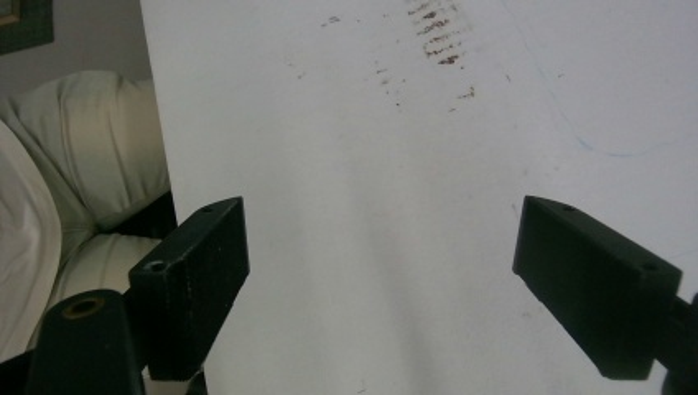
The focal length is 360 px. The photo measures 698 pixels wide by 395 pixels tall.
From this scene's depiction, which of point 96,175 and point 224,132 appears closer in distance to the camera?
point 224,132

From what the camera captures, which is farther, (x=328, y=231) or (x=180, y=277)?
(x=328, y=231)

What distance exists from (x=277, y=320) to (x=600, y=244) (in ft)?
0.68

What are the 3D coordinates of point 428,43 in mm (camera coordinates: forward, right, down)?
(285, 64, -122)

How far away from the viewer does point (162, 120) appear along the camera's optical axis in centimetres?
29.0

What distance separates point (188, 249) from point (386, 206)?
7.53 inches

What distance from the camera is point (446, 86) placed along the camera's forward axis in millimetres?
273

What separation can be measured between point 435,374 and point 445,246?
81 mm

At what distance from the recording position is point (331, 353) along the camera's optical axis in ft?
0.76

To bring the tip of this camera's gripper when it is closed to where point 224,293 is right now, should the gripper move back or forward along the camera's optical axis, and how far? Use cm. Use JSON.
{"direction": "back", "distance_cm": 2.8}

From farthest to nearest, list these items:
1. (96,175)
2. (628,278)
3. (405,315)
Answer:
(96,175), (405,315), (628,278)

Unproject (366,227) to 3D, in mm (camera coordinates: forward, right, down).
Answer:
(250, 13, 22)

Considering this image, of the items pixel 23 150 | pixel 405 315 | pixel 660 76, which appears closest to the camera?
pixel 405 315

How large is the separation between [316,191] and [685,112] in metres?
0.27

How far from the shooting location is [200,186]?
10.67 inches

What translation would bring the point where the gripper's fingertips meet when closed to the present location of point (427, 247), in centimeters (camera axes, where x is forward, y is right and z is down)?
(13.1, 4.5, 2.8)

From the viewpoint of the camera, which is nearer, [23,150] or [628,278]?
[628,278]

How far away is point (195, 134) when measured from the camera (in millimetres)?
284

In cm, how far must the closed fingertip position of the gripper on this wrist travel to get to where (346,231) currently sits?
14.0

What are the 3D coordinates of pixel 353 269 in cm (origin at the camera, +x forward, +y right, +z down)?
(24.4, 0.3, 4.9)

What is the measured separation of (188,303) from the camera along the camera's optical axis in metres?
0.07

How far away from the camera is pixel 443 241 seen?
243mm

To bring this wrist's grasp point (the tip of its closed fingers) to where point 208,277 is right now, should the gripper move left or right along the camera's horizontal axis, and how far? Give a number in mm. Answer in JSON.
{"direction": "left", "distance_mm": 39}

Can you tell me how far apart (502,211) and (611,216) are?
7.1 centimetres

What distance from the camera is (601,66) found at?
0.27 m

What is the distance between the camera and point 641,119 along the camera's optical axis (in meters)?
0.25

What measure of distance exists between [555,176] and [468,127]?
6.9 cm
